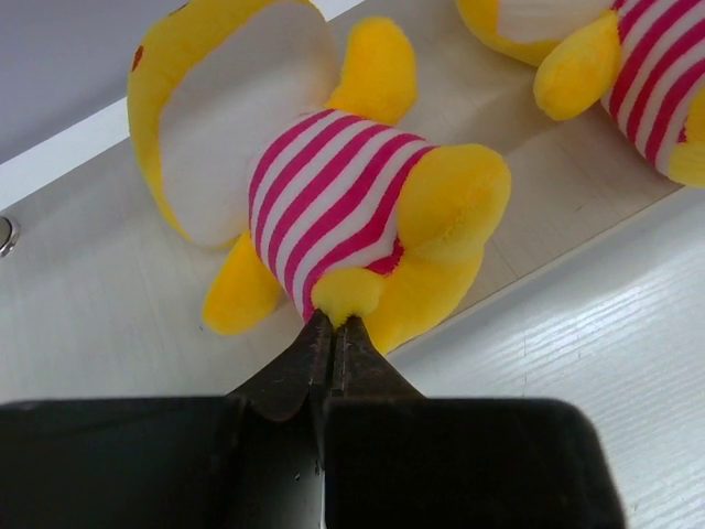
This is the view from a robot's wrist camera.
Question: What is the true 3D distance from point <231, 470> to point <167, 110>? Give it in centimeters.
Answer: 15.8 cm

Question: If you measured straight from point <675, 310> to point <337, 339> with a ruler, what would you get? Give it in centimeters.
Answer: 21.7 cm

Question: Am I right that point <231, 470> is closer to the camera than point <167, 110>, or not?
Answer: Yes

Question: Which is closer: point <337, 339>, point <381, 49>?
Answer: Point <337, 339>

